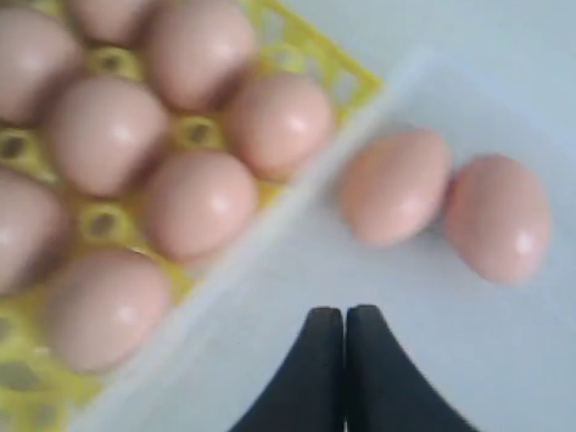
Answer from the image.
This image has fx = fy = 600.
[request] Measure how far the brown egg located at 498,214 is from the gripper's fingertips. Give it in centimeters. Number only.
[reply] 14.0
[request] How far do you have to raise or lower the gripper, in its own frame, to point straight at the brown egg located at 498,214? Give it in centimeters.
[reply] down by 2.2
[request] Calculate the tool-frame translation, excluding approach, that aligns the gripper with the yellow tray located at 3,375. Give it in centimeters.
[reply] left by 12.1 / down by 6.9
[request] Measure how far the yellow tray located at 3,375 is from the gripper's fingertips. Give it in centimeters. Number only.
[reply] 16.2
